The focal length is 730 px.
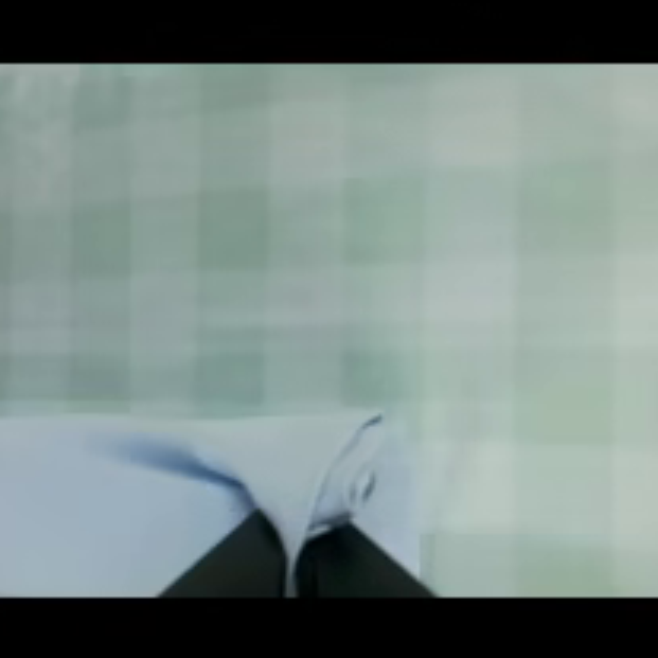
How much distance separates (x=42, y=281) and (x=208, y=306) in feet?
0.35

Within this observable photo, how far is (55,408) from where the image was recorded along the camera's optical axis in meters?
0.41

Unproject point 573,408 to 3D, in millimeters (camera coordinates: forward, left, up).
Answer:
(331, -109, -36)

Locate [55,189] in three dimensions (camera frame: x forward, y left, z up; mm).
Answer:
(419, 158, 81)

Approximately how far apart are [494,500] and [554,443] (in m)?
0.04

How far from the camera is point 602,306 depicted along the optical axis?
13.06 inches

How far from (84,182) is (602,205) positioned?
0.27 m

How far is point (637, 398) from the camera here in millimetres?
323

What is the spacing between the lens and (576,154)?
335 mm

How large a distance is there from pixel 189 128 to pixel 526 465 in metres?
0.25

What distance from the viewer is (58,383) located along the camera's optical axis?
0.41 metres

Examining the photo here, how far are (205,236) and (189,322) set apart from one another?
0.153 ft

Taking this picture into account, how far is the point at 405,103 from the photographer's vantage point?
0.36 metres

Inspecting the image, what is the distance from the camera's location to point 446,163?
1.168 ft

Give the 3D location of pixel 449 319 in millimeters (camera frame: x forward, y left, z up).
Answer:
(348, -57, 4)

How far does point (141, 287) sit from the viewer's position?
39.6 centimetres

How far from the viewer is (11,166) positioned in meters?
0.43

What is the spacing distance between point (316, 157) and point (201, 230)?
7.2 cm
